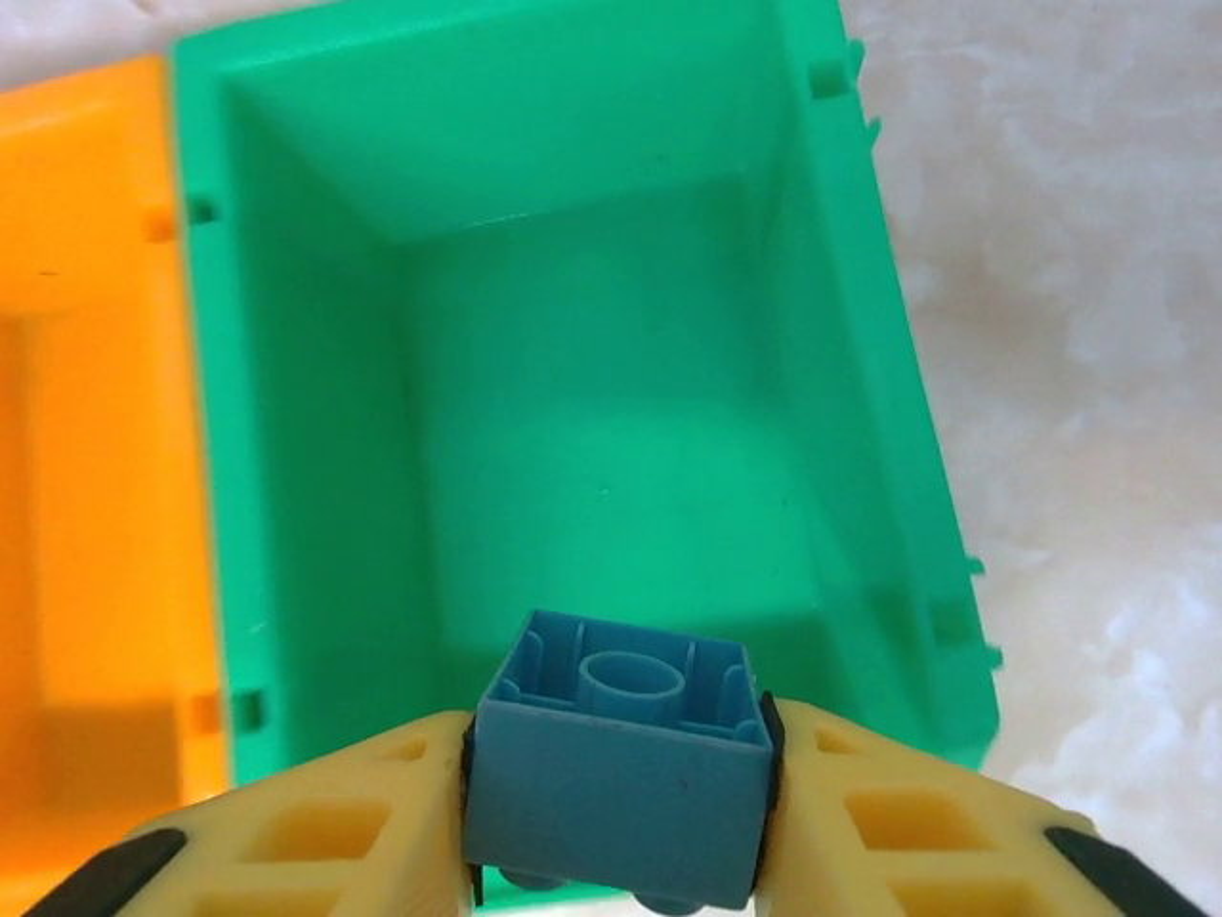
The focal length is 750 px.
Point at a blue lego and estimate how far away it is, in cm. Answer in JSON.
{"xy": [621, 772], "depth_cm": 7.6}
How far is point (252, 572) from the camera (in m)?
0.128
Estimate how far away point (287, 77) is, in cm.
14.4
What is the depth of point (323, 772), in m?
0.074
